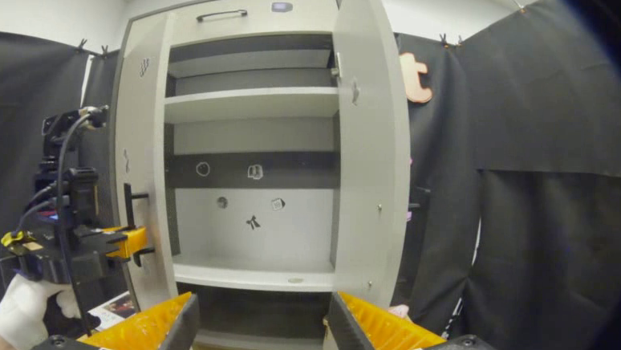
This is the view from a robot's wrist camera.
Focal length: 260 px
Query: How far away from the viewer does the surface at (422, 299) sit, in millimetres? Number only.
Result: 1054
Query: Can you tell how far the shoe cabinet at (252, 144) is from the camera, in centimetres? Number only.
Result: 77.5
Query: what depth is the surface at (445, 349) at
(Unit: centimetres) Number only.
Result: 6.6
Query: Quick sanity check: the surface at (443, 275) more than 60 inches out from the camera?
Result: nope
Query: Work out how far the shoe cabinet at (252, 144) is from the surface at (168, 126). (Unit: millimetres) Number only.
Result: 276
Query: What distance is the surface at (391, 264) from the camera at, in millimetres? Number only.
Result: 227
